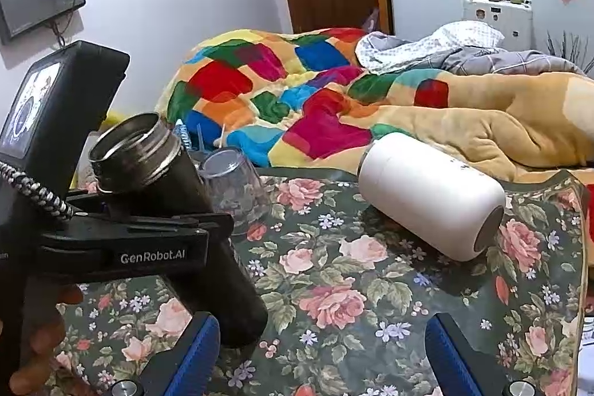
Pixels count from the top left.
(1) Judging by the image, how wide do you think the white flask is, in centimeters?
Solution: 7.9
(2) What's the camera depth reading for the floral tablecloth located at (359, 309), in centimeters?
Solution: 30.9
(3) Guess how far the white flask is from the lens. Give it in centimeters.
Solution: 29.1
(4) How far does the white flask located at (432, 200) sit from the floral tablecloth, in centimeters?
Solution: 11.5
